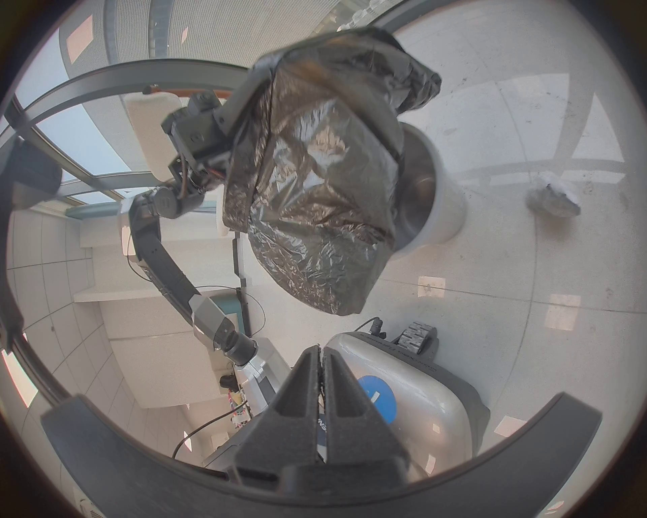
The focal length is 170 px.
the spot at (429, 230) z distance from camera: 19.6 centimeters.
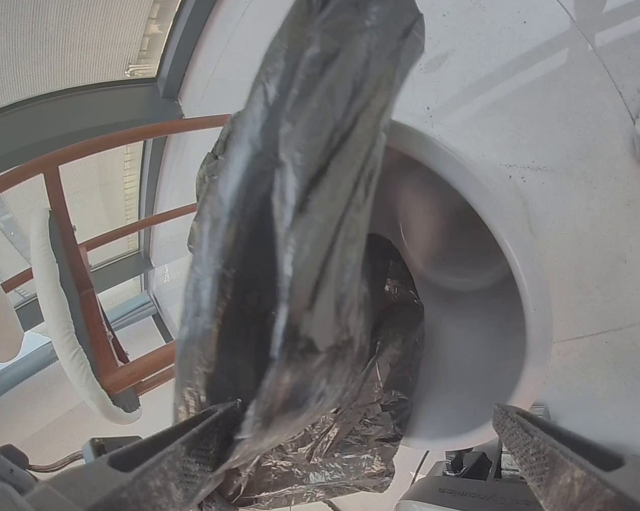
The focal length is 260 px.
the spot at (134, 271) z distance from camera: 189.1 centimeters.
